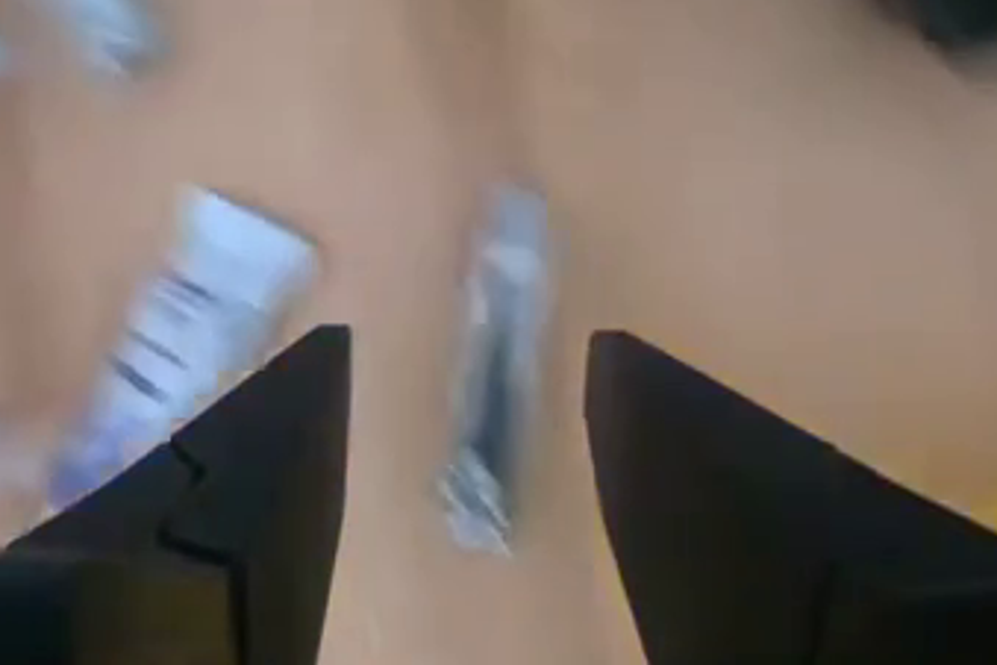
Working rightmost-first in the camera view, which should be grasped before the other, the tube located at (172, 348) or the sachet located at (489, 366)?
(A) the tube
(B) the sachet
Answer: (B)
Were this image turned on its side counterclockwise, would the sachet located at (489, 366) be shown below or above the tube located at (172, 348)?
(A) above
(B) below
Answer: (A)
